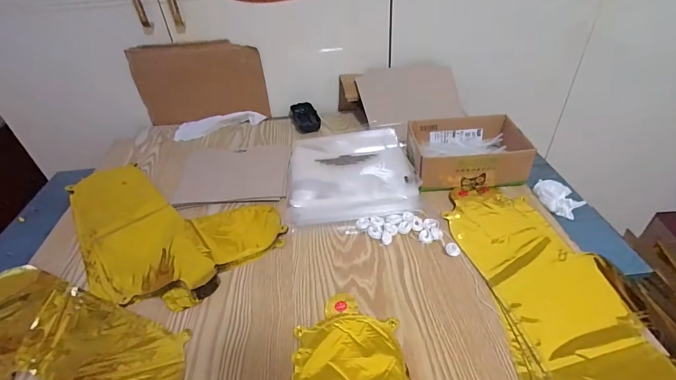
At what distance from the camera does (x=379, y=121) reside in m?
0.77

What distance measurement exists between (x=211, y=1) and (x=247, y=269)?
1.816 ft

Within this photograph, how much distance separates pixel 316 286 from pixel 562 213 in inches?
15.93

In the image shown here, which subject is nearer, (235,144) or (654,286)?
(654,286)

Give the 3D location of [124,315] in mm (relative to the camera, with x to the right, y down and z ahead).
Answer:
(-275, 161, 456)

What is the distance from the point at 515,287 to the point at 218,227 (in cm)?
42.9

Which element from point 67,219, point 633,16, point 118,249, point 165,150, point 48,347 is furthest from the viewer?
point 633,16

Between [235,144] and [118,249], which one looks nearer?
[118,249]

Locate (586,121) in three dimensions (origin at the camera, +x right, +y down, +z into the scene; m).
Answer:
(1.013, -0.283, 1.464)

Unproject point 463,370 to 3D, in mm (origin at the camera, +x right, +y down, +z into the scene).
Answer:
(133, 192, 382)

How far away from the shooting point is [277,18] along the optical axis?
2.443ft

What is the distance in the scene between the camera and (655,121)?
1.24 meters

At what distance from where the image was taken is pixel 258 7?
0.73m

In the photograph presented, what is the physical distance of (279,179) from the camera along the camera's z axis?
65.3 centimetres

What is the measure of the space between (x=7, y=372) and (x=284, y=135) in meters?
0.57

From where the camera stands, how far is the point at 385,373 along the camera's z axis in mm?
383

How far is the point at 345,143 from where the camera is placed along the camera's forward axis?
0.73m

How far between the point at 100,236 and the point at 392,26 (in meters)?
0.71

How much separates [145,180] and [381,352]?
544 millimetres

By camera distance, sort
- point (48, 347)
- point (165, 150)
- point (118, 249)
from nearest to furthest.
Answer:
point (48, 347) → point (118, 249) → point (165, 150)

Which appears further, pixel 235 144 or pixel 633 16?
pixel 633 16

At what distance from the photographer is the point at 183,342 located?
16.68 inches

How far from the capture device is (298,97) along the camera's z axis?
0.84 m
